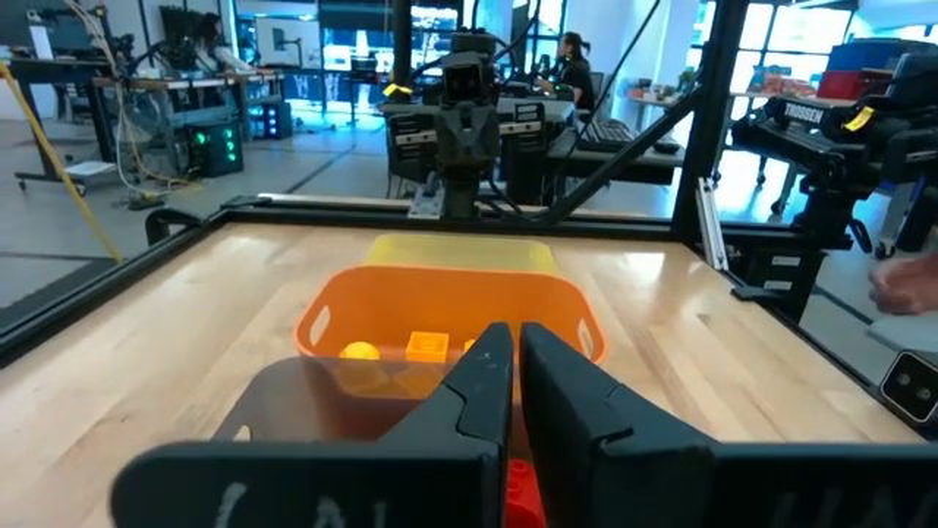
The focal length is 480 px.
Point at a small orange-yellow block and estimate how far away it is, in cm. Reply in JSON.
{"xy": [428, 343], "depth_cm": 40.3}
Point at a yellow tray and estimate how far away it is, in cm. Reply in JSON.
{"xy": [463, 251], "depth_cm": 52.4}
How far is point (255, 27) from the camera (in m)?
4.670
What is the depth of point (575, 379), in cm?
7.6
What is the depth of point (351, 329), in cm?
39.6
